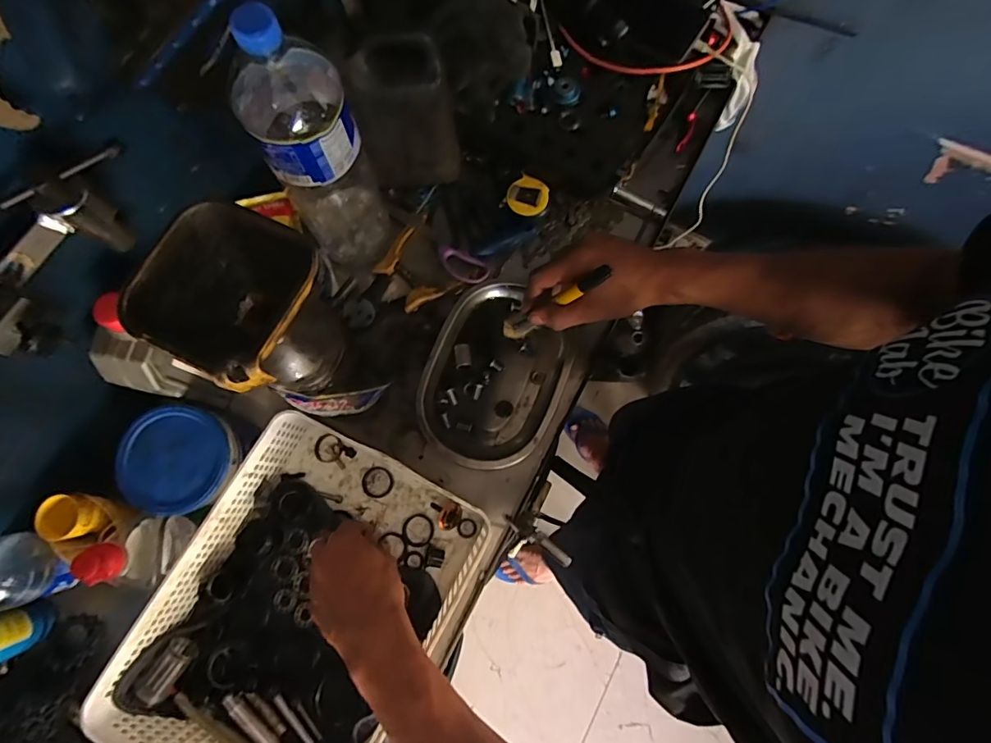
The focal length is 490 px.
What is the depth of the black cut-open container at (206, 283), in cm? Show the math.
Endpoints: (264, 216), (175, 358)
True size ≈ 10.3 cm
Size in the image = √((264 − 175)² + (358 − 216)²) = 168 px
Distance from the camera = focal length × true size ÷ size in the image = 490 × 10.3 ÷ 168 = 30.0 cm
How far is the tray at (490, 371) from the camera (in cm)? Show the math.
Endpoints: (524, 288), (450, 460)
True size ≈ 21.7 cm
Size in the image = √((524 − 450)² + (460 − 288)²) = 187 px
Distance from the camera = focal length × true size ÷ size in the image = 490 × 21.7 ÷ 187 = 56.9 cm
